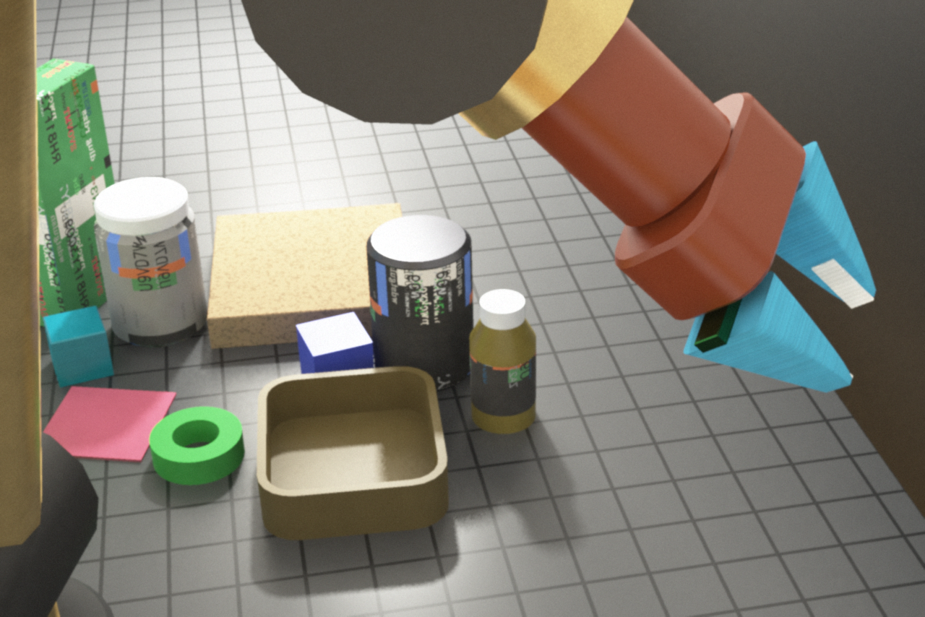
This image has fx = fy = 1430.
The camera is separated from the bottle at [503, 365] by 95.6 cm.
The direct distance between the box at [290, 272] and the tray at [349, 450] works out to 20.9 cm.
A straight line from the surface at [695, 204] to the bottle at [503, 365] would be 44.1 cm long.
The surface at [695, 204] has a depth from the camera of 52.6 cm.
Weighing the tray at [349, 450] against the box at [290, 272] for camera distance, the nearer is the tray.
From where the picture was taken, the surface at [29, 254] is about 63.0 cm away.
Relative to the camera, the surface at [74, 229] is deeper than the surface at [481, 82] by 61.4 cm.
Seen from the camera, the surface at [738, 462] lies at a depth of 95.4 cm.
